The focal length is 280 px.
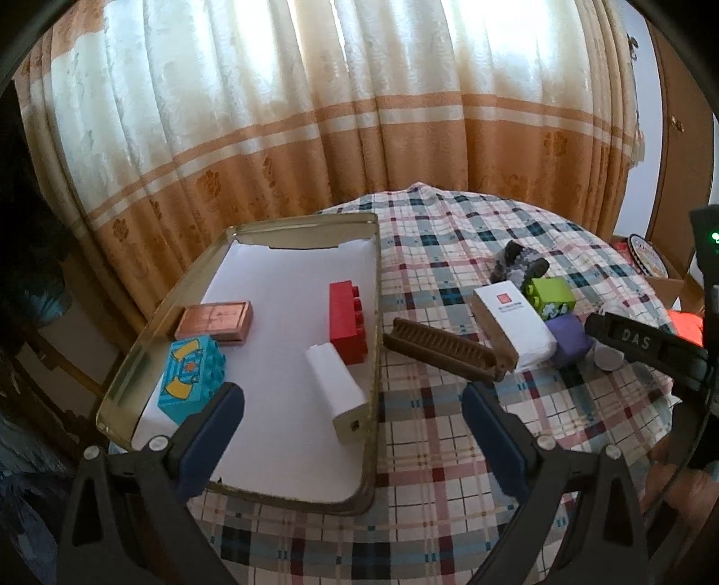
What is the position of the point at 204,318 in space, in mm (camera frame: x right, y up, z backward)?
(-139, -10, -233)

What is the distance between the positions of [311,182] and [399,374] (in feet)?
1.778

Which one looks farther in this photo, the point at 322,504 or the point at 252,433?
the point at 252,433

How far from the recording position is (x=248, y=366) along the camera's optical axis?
208mm

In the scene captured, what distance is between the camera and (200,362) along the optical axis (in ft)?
0.576

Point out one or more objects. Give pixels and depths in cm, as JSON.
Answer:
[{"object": "blue brick", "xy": [191, 378], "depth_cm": 16.4}, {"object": "copper tin", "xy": [215, 320], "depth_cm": 23.0}, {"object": "brown comb", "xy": [443, 349], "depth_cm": 19.7}, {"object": "gold metal tray", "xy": [135, 356], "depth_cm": 17.4}, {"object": "white box", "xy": [336, 392], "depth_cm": 14.0}, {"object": "white carton", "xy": [512, 326], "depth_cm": 18.0}]

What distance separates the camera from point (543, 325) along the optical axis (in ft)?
0.574

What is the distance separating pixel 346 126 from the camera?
0.500m

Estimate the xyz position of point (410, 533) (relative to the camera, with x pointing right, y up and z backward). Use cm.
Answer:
(3.3, -12.5, -11.2)

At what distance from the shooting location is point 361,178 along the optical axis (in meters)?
0.581

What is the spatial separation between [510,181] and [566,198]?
7.88 inches

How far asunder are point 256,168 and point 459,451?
0.628m

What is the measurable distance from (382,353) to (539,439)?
0.519ft

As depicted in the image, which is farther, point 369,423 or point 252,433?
point 252,433

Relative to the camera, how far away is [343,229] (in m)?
0.316

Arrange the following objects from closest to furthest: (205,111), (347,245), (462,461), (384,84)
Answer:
(462,461) < (347,245) < (384,84) < (205,111)

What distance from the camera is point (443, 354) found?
194 mm

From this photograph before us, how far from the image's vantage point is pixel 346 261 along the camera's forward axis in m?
0.304
